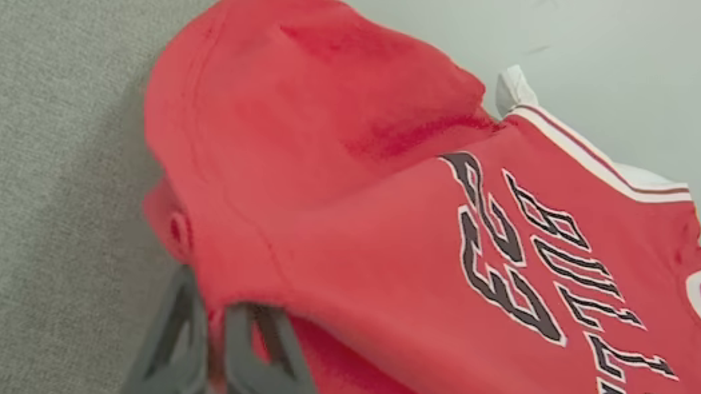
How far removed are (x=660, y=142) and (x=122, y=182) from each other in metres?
0.592

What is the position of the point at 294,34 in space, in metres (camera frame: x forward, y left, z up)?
(0.288, 0.025, 0.071)

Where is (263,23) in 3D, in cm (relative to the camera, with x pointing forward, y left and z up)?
(28.2, 3.7, 7.5)

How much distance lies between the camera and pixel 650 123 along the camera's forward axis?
66.6cm

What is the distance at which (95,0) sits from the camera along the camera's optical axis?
26.9cm

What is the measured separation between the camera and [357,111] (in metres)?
0.302

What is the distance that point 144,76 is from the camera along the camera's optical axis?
25.7 cm

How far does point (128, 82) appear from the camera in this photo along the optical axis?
0.250 m

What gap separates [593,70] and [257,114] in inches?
18.01

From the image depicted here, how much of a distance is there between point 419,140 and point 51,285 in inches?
7.93

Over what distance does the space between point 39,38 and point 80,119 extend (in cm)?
4.2

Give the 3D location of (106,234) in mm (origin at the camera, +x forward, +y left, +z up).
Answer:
(203, 79, -12)

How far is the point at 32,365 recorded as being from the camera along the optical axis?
167 mm

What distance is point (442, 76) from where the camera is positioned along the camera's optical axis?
34.1 cm

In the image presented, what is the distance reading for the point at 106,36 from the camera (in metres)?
0.258

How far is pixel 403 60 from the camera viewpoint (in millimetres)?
327

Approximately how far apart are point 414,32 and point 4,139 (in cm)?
43.7
